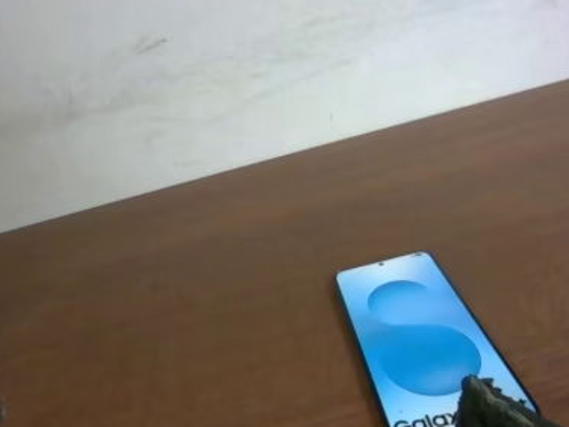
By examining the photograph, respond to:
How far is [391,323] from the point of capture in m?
0.333

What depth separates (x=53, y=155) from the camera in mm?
586

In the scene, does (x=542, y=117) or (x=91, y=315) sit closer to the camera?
(x=91, y=315)

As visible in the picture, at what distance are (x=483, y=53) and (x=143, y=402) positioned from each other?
54.0 cm

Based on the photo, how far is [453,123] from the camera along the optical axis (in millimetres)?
604

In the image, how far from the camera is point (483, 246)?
39.6cm

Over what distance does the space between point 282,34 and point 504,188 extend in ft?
0.945

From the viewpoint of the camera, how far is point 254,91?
590 millimetres

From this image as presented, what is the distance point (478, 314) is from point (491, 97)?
39.1cm

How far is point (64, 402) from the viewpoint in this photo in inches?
13.20

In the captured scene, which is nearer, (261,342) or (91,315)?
(261,342)

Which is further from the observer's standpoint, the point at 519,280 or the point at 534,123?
the point at 534,123

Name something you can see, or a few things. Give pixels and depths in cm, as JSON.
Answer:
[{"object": "white wall", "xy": [127, 64], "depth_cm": 55.2}]

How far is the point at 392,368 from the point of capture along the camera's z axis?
300 millimetres

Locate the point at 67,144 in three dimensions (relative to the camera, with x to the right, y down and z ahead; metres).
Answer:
(-0.267, -0.085, 0.583)

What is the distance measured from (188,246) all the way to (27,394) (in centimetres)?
20.0

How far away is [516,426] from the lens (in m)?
0.080

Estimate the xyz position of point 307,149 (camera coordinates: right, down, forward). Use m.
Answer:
(0.028, -0.081, 0.633)
